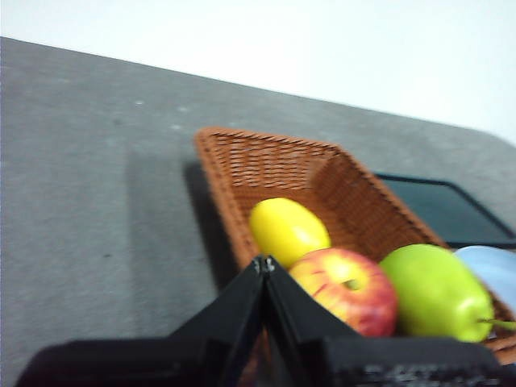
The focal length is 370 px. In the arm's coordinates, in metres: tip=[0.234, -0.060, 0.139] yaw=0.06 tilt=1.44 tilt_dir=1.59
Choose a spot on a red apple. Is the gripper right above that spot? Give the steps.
Red apple: pixel (347, 289)
Where the gripper would land: below the picture
Offset right in the picture ≈ 0.064 m
Offset up in the picture ≈ 0.066 m
Picture right, in the arm's axes = (cos(yaw), sin(yaw)) = (cos(0.06), sin(0.06)) = (0.998, 0.060)
Picture up, in the arm's axes = (-sin(yaw), cos(yaw)) = (-0.060, 0.998)
Move = offset right × picture right + offset up × picture up = 0.064 × (0.998, 0.060) + 0.066 × (-0.060, 0.998) = (0.060, 0.070) m
Goal = tip + move = (0.234, -0.060) + (0.060, 0.070) = (0.294, 0.010) m
Distance to move = √(0.060² + 0.070²) = 0.092 m
Lined up (within 0.02 m)? 0.092 ≥ 0.02, so no
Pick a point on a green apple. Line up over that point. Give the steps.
Green apple: pixel (435, 293)
Where the gripper would land: below the picture
Offset right in the picture ≈ 0.129 m
Offset up in the picture ≈ 0.083 m
Picture right, in the arm's axes = (cos(yaw), sin(yaw)) = (cos(0.06), sin(0.06)) = (0.998, 0.060)
Picture up, in the arm's axes = (-sin(yaw), cos(yaw)) = (-0.060, 0.998)
Move = offset right × picture right + offset up × picture up = 0.129 × (0.998, 0.060) + 0.083 × (-0.060, 0.998) = (0.124, 0.091) m
Goal = tip + move = (0.234, -0.060) + (0.124, 0.091) = (0.358, 0.031) m
Distance to move = √(0.124² + 0.091²) = 0.154 m
Lined up to begin with (within 0.02 m)? 0.154 ≥ 0.02, so no
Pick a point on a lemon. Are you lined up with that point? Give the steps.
Lemon: pixel (288, 230)
Where the gripper would land: below the picture
Offset right in the picture ≈ 0.037 m
Offset up in the picture ≈ 0.138 m
Picture right, in the arm's axes = (cos(yaw), sin(yaw)) = (cos(0.06), sin(0.06)) = (0.998, 0.060)
Picture up, in the arm's axes = (-sin(yaw), cos(yaw)) = (-0.060, 0.998)
Move = offset right × picture right + offset up × picture up = 0.037 × (0.998, 0.060) + 0.138 × (-0.060, 0.998) = (0.029, 0.140) m
Goal = tip + move = (0.234, -0.060) + (0.029, 0.140) = (0.263, 0.080) m
Distance to move = √(0.029² + 0.140²) = 0.143 m
Lined up (within 0.02 m)? 0.143 ≥ 0.02, so no
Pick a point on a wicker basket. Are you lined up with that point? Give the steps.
Wicker basket: pixel (322, 185)
Where the gripper would land: below the picture
Offset right in the picture ≈ 0.103 m
Offset up in the picture ≈ 0.306 m
Picture right, in the arm's axes = (cos(yaw), sin(yaw)) = (cos(0.06), sin(0.06)) = (0.998, 0.060)
Picture up, in the arm's axes = (-sin(yaw), cos(yaw)) = (-0.060, 0.998)
Move = offset right × picture right + offset up × picture up = 0.103 × (0.998, 0.060) + 0.306 × (-0.060, 0.998) = (0.084, 0.312) m
Goal = tip + move = (0.234, -0.060) + (0.084, 0.312) = (0.318, 0.252) m
Distance to move = √(0.084² + 0.312²) = 0.323 m
Lined up (within 0.02 m)? 0.323 ≥ 0.02, so no
